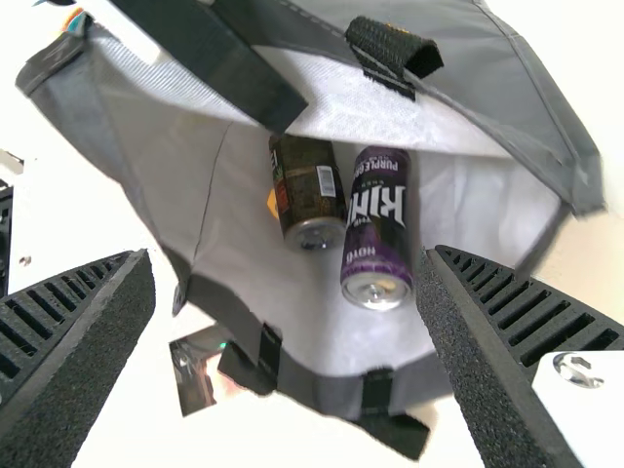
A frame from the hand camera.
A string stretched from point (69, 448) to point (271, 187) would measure 336 mm.
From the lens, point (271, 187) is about 395 mm away.
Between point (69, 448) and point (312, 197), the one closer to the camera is point (69, 448).
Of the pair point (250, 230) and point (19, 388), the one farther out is point (250, 230).
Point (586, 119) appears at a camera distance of 342 mm.
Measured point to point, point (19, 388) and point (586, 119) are 427 mm apart.
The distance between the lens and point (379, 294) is 299 mm.
